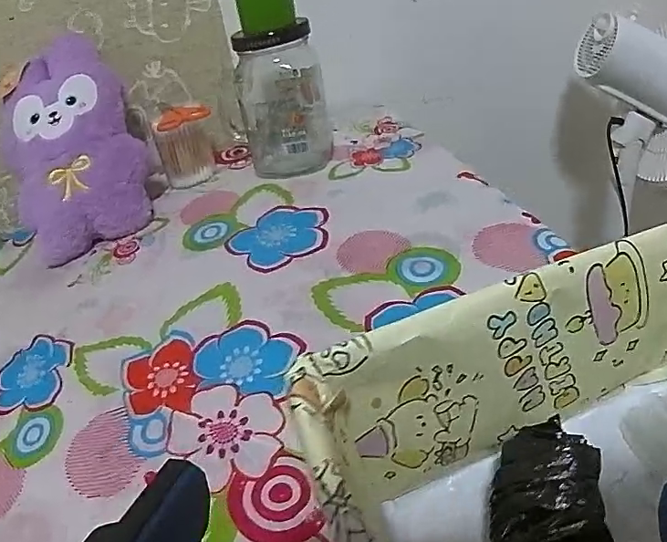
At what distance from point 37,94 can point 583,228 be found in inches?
33.03

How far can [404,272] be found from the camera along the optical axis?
375 mm

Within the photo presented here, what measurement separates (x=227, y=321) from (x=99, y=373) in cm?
9.7

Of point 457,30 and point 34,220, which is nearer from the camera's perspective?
point 34,220

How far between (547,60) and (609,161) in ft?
0.76

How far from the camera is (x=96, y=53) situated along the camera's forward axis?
51.4 centimetres

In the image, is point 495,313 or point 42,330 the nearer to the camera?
point 495,313

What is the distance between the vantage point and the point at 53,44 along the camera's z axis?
0.51 meters

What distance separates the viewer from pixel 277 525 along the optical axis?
23.9 centimetres

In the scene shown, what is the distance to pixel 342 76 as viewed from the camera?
2.118 feet

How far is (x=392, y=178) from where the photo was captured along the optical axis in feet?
1.62

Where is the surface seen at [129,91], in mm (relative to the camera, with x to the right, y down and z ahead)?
(-232, -198, 575)

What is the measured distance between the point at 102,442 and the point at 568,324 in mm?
262

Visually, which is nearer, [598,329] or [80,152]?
[598,329]

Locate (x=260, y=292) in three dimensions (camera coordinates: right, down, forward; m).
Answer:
(-0.051, 0.014, 0.389)

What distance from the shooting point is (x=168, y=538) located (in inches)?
3.68

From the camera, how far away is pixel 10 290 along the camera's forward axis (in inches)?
18.92

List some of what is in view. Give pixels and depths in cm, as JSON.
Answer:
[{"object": "yellow cartoon-print box", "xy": [516, 337], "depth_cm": 19.5}]
